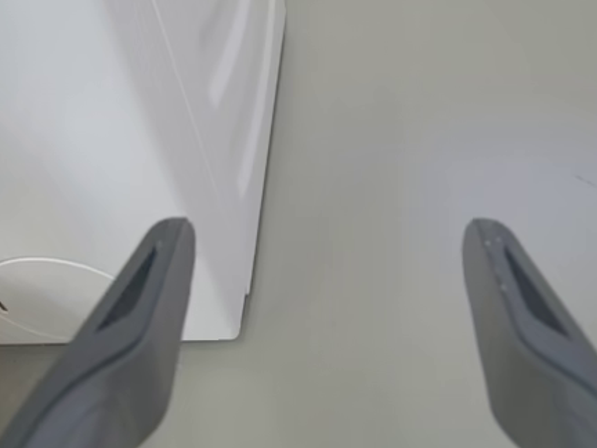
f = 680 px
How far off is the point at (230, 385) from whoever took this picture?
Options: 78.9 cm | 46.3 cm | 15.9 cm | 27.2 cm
46.3 cm

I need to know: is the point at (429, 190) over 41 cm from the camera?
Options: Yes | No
Yes

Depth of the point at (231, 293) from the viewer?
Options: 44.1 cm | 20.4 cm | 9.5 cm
44.1 cm

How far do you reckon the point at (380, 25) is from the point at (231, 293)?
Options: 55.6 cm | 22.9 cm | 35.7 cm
35.7 cm

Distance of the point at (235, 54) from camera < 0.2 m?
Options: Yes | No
No

